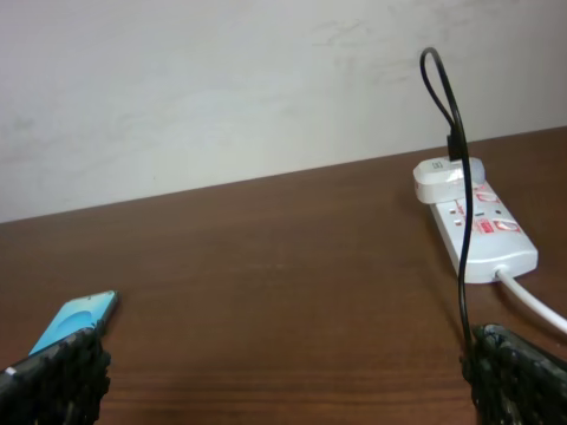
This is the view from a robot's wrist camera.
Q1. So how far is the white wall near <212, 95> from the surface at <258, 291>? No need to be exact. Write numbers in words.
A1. thirty-four centimetres

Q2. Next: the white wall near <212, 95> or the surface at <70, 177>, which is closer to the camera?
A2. the white wall near <212, 95>

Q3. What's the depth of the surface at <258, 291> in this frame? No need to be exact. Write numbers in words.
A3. thirty-nine centimetres

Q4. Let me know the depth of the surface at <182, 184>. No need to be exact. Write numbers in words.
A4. sixty-eight centimetres

